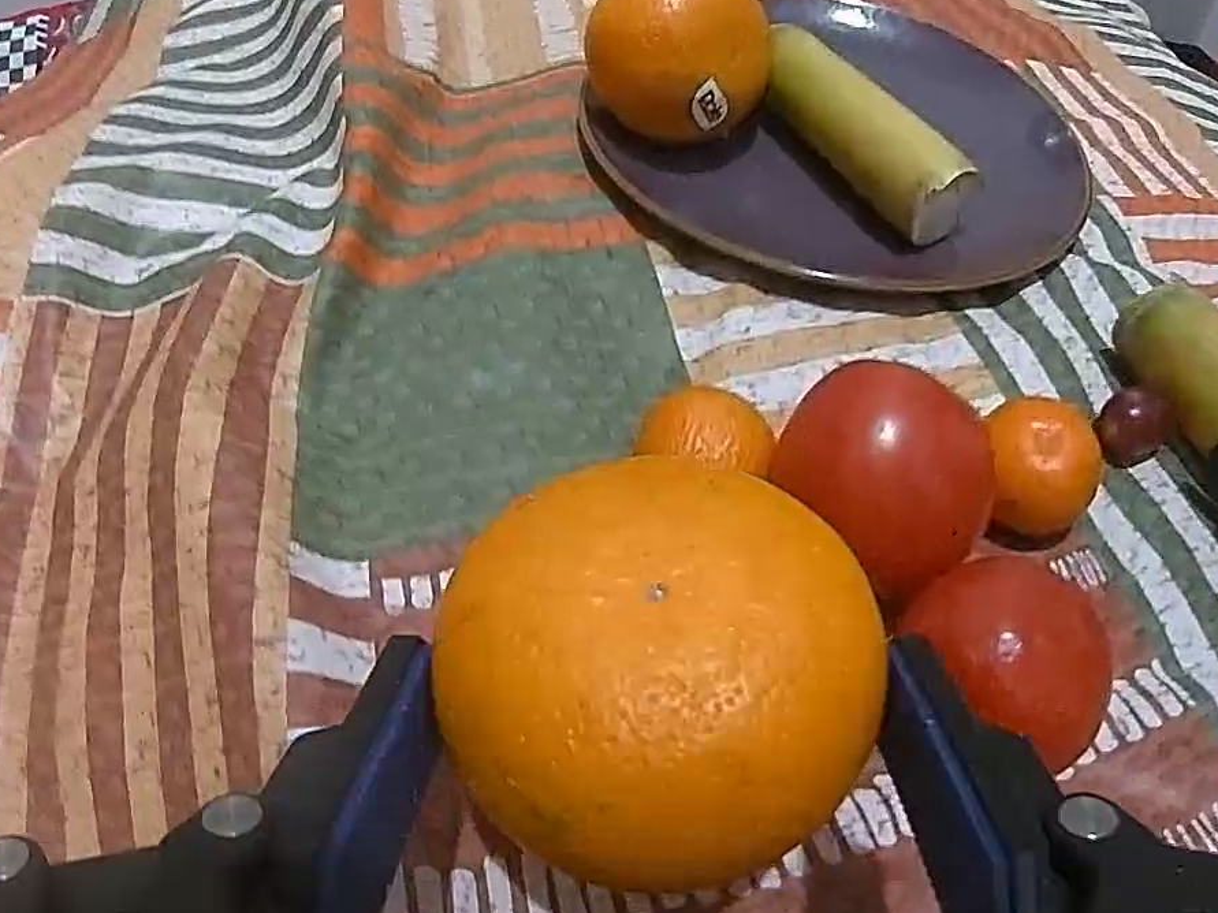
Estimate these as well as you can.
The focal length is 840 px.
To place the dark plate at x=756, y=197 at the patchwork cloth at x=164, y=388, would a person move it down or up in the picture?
down
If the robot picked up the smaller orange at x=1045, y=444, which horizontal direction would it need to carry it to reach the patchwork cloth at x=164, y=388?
left
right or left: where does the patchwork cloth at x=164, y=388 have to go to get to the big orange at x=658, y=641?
right
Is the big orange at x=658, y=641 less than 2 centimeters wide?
no
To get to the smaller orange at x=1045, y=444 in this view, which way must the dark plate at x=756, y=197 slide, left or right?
right
